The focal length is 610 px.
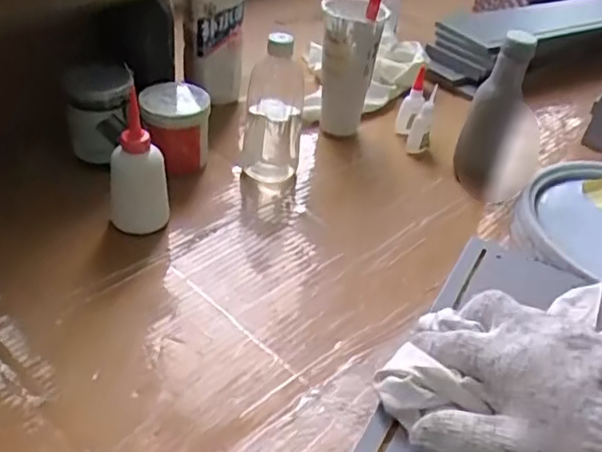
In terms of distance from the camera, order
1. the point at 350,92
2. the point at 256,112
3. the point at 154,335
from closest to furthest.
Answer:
the point at 154,335 < the point at 256,112 < the point at 350,92

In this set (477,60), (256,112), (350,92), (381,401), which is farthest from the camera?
(477,60)

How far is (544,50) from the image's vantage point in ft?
3.74

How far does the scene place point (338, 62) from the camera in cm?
87.2

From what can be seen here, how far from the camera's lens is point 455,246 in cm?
76.0

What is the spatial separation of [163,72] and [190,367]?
0.45 meters

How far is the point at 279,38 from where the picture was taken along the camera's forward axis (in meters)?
0.72

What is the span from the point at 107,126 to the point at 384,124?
0.46 m

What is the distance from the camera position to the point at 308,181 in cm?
87.0

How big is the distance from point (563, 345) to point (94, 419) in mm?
367

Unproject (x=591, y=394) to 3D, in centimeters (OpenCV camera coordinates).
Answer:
(15.4, 8.9, 32.3)

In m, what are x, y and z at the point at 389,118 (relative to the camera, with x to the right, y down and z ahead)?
(0.147, -0.179, 1.018)

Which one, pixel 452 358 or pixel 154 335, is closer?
pixel 452 358

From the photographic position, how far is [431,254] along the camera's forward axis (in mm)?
733

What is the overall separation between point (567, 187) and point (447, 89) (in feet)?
1.30

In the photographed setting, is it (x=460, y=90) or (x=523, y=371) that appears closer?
(x=523, y=371)

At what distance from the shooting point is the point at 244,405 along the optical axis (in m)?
0.54

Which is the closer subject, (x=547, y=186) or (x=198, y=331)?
(x=198, y=331)

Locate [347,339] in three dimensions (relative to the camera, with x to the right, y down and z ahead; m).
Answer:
(0.045, 0.112, 0.603)

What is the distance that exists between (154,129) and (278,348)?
33.1 cm

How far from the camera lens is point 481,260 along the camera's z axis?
21.03 inches

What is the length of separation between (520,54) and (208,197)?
0.43 meters

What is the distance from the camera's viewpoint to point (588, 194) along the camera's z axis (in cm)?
84.9
